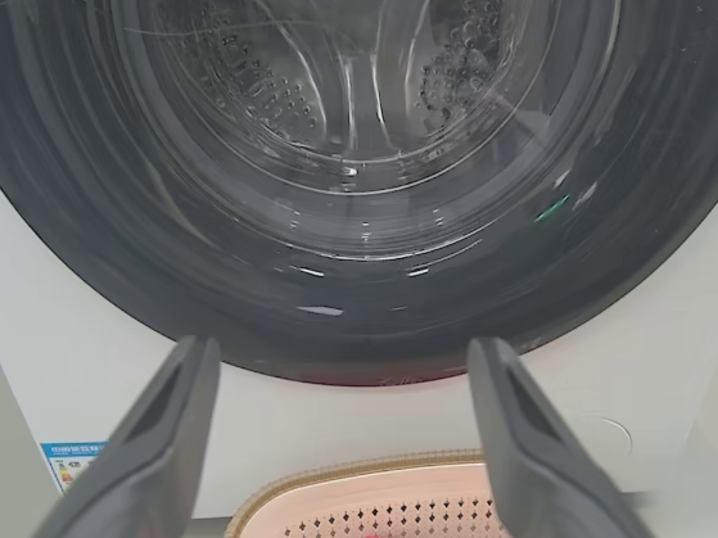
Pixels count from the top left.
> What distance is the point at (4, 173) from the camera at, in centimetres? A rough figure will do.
I'd estimate 37 cm.
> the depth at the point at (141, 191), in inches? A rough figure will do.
That's 16 in.
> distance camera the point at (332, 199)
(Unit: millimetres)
Somewhere near 461 mm.
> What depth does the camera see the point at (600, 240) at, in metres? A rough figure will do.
Estimated at 0.40 m.
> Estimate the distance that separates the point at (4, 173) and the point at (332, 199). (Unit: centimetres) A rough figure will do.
~21 cm
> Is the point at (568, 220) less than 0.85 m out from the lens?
Yes
